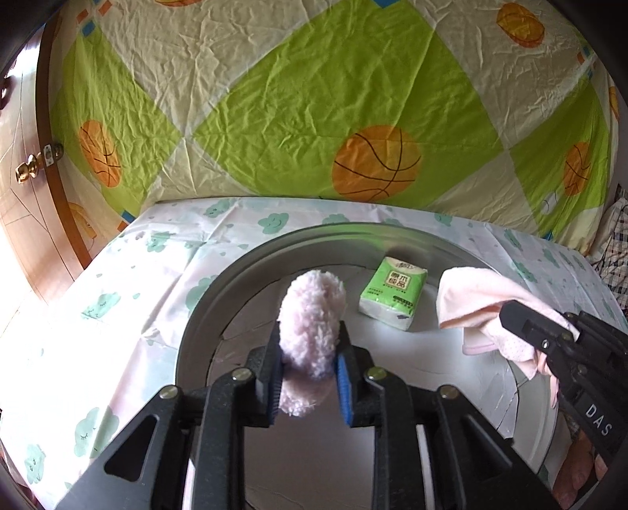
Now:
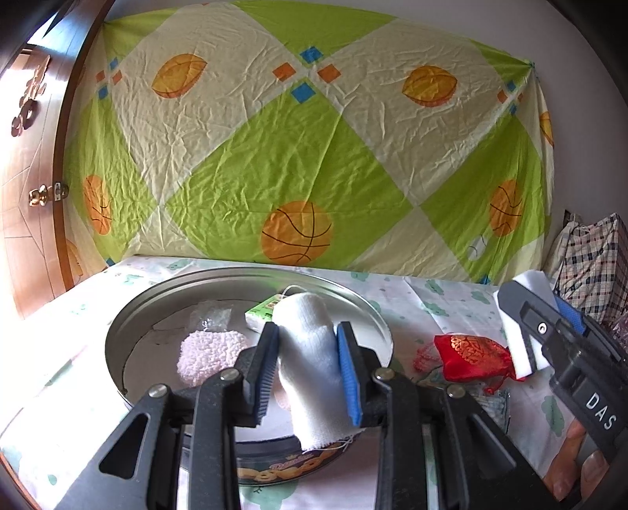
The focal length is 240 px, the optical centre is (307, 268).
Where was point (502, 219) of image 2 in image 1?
[573, 178]
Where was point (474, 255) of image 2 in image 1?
[545, 209]
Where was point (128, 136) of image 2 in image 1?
[130, 62]
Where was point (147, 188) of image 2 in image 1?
[165, 119]
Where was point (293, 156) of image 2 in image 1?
[377, 69]
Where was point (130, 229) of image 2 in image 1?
[147, 173]
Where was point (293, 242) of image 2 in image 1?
[373, 175]
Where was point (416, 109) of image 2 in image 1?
[511, 45]
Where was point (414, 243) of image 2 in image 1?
[497, 187]
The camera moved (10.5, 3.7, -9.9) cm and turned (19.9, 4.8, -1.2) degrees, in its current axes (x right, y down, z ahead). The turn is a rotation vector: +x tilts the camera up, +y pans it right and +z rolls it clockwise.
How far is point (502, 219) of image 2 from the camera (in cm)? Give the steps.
In image 1: (573, 178)
Lens distortion: too large to triangulate
Depth ≈ 46.6 cm
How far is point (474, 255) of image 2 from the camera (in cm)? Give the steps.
In image 1: (545, 209)
Lens distortion: too large to triangulate
Depth ≈ 50.8 cm
